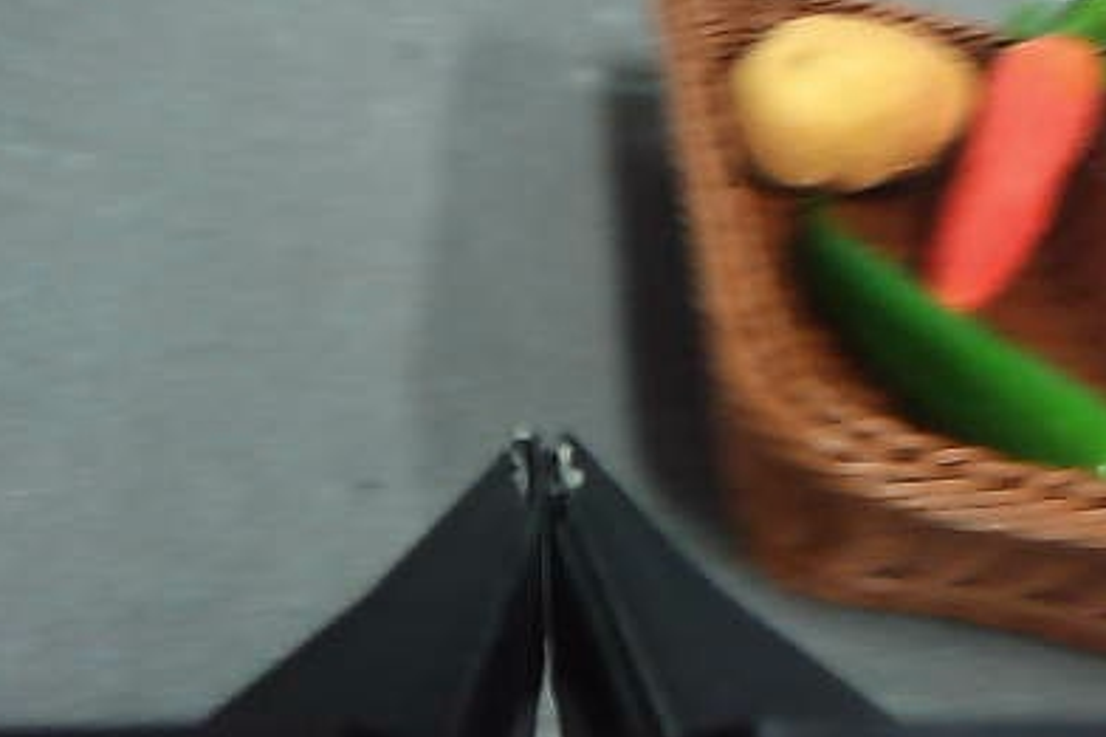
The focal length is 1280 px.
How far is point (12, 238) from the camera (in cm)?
33.7
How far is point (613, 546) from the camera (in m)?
0.10
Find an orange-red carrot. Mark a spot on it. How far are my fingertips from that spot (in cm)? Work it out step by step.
Where the fingertips would meet: at (545, 478), depth ≈ 13.3 cm
Orange-red carrot: at (1011, 170), depth ≈ 43.0 cm
Ahead = object depth - fingertip depth = 43.0 - 13.3 = 29.7 cm
Right of the fingertips ≈ 15.6 cm
Down from the fingertips ≈ -4.3 cm
Distance = √(ahead² + right² + down²) = √(29.7² + 15.6² + (-4.3)²) = 33.8 cm
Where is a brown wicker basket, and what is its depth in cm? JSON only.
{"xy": [892, 475], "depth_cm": 25.2}
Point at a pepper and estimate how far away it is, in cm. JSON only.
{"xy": [974, 365], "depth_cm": 34.3}
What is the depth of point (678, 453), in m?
0.33
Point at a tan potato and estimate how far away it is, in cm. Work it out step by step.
Pixel: (850, 94)
Opposite edges: (856, 12), (856, 190)
Size in pixels = 190 - 12 = 178 px
Real size ≈ 6.4 cm
Distance = focal length × real size / size in pixels = 1280 × 6.4 / 178 = 46.0 cm
